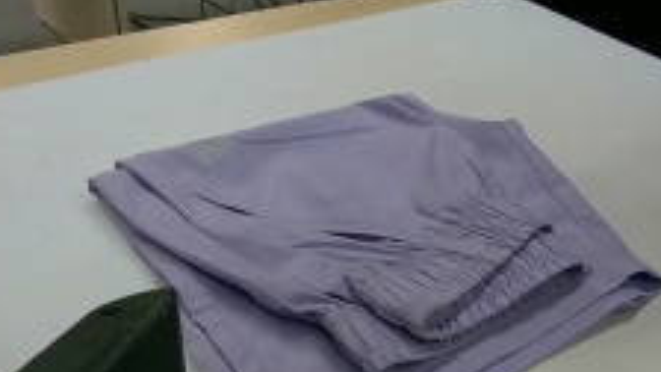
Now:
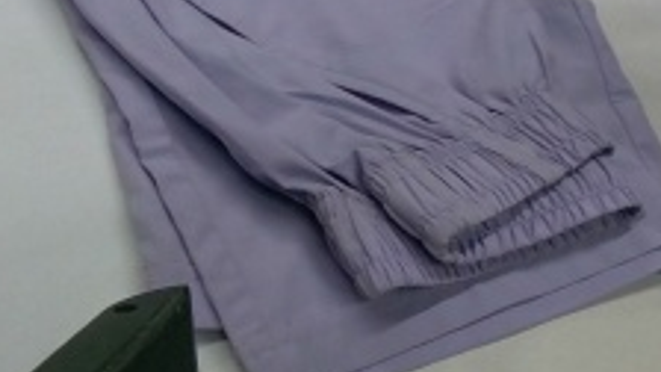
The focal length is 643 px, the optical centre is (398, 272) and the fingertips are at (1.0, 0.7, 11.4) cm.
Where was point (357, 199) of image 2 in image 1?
[353, 309]
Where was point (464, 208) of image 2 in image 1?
[432, 295]
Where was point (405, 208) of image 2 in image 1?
[389, 306]
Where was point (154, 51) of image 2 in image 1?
[188, 240]
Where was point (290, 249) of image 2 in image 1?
[311, 356]
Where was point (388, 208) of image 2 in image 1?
[377, 310]
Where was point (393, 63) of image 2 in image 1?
[365, 205]
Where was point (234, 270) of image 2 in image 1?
out of view
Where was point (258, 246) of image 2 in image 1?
[286, 359]
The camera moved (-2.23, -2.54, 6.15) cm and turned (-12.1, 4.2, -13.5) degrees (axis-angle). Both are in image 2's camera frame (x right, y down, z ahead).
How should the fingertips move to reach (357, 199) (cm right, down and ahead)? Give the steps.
Match in image 1: (353, 309)
Lens distortion: small
Without the rotation = (353, 309) rotated by (12.1, -4.2, 13.5) degrees = (313, 156)
Shift in x = 313 - 357 = -44 px
Pixels from centre = 313 - 398 = -85 px
Depth = (focal length * move right - pixels from centre * move ahead) / shift = (643 * (-2.23) - (-85) * 6.15) / (-44) = (-1433.89 - (-522.75)) / (-44) = -911.14 / (-44) = 20.7 cm
Right of the camera = (x - centre x) * depth / focal length = (357 - 398) * 20.7 / 643 = -1.3 cm
Down from the camera = (y - centre y) * depth / focal length = (199 - 272) * 20.7 / 643 = -2.4 cm
From the fingertips = (right, down, depth) - fingertips = (-1.3, -2.4, 20.7) - (1.0, 0.7, 11.4) = (-2.3, -3.1, 9.3) cm
Between the fingers? no
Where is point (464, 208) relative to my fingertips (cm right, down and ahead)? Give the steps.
Match in image 1: (432, 295)
Lens distortion: small
Without the rotation = (432, 295) rotated by (12.1, -4.2, 13.5) degrees = (395, 161)
Shift in x = 395 - 464 = -69 px
Pixels from centre = 395 - 398 = -3 px
Depth = (focal length * move right - pixels from centre * move ahead) / shift = (643 * (-2.23) - (-3) * 6.15) / (-69) = (-1433.89 - (-18.45)) / (-69) = -1415.44 / (-69) = 20.5 cm
Right of the camera = (x - centre x) * depth / focal length = (464 - 398) * 20.5 / 643 = 2.1 cm
Down from the camera = (y - centre y) * depth / focal length = (208 - 272) * 20.5 / 643 = -2.0 cm
From the fingertips = (right, down, depth) - fingertips = (2.1, -2.0, 20.5) - (1.0, 0.7, 11.4) = (1.1, -2.7, 9.1) cm
Between the fingers? no
